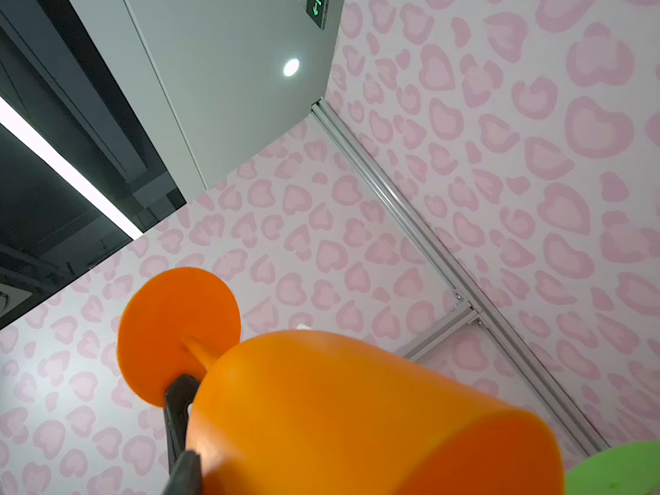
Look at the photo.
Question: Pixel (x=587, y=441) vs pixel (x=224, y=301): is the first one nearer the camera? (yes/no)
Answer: No.

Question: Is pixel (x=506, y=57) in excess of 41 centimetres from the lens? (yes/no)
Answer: Yes.

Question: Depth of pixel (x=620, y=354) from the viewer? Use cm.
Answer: I'd estimate 66.7 centimetres.

